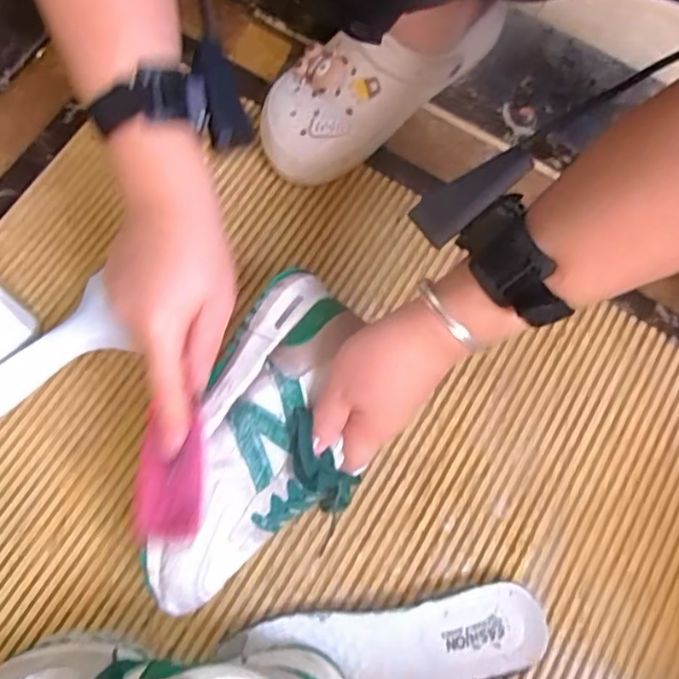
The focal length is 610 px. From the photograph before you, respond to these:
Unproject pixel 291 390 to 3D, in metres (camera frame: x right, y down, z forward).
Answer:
(-0.034, 0.033, 0.407)

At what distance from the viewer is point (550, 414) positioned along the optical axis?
52.4 centimetres

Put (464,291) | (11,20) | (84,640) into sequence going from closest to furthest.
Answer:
(464,291) → (84,640) → (11,20)

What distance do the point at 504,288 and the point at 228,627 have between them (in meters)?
0.305

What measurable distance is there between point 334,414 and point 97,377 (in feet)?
0.689

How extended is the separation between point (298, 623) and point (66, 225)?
378 millimetres

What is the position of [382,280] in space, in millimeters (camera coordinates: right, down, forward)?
(34, -52, 536)

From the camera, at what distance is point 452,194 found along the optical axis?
1.199 feet

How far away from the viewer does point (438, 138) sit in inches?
23.91

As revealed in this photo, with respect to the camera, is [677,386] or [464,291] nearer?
[464,291]

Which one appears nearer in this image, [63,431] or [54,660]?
[54,660]

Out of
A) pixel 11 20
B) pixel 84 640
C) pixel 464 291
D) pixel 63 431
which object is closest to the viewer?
pixel 464 291

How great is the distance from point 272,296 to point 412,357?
0.119 metres

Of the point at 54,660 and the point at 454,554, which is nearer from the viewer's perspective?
the point at 54,660

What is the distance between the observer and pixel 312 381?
0.409 metres

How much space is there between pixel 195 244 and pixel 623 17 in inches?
20.90

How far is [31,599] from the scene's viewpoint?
1.399ft

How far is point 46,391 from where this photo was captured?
1.534ft

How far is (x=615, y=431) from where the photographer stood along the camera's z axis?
535 mm

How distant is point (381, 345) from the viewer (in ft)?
1.233

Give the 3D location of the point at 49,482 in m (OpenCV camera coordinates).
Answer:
(-0.224, 0.110, 0.451)

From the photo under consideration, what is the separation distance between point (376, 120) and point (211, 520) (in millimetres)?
356

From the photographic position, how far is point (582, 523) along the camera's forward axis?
505mm
